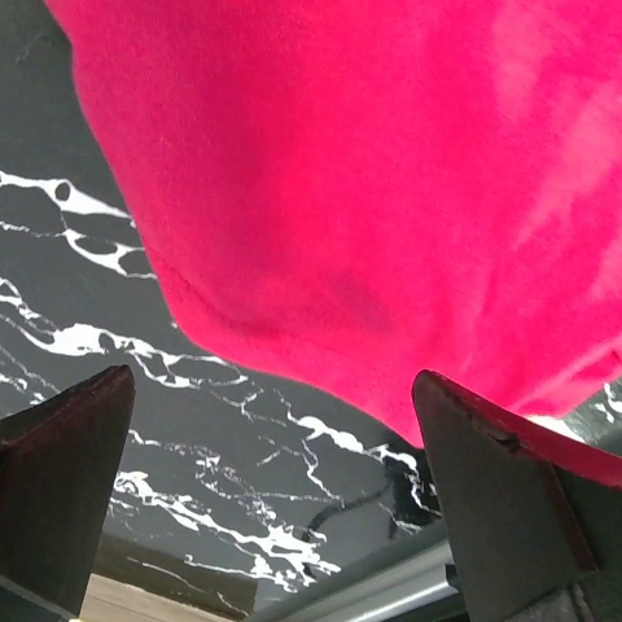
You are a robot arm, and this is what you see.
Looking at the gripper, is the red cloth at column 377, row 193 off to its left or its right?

Right.

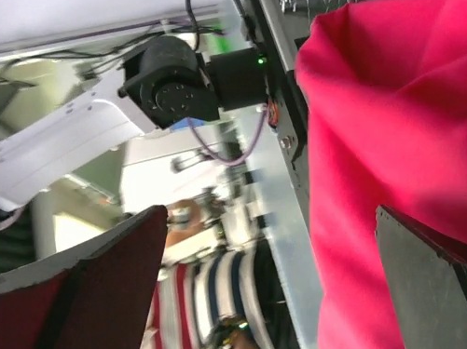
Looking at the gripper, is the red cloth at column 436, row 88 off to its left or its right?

Right.

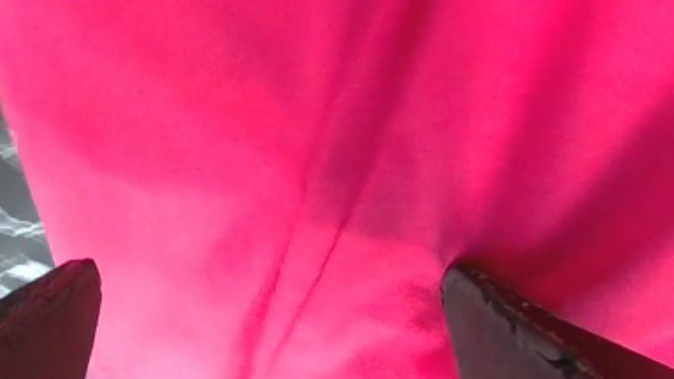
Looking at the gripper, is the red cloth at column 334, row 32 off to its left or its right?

Right.

